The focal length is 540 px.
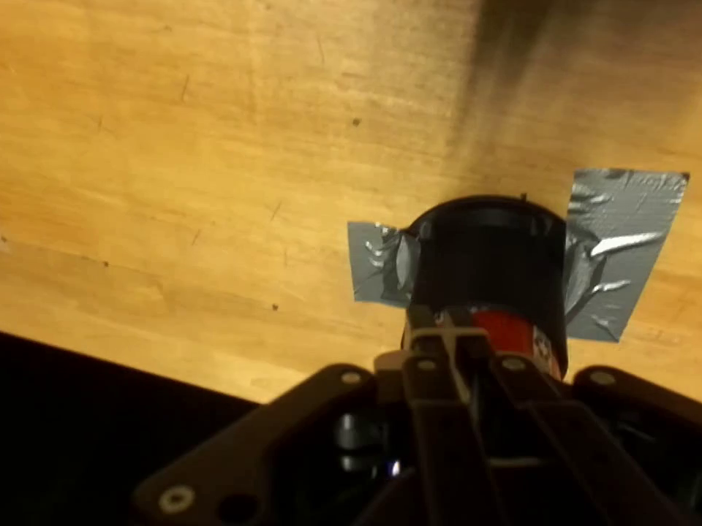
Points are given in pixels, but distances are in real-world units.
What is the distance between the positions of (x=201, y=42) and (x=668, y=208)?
244 mm

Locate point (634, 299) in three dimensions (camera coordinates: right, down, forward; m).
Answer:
(0.164, 0.021, 0.314)

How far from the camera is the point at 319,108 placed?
0.27 m

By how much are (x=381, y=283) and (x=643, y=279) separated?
0.15 m

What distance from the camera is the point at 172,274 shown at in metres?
0.41

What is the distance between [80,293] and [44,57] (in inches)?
9.12

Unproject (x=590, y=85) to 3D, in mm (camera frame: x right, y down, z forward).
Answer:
(103, -77, 235)

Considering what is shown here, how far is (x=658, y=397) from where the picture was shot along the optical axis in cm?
10.6

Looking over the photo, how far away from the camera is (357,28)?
24.0 centimetres

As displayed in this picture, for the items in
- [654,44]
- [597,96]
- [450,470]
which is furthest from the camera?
[597,96]

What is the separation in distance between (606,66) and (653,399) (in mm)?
171

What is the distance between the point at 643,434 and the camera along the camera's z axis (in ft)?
0.34

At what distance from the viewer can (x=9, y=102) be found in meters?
0.32

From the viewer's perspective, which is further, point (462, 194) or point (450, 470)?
point (462, 194)

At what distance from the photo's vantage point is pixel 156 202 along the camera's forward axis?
1.165ft

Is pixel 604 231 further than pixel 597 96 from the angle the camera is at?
Yes

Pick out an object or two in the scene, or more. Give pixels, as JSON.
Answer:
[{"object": "pale rubber band", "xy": [433, 332]}]

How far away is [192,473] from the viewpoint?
0.270ft
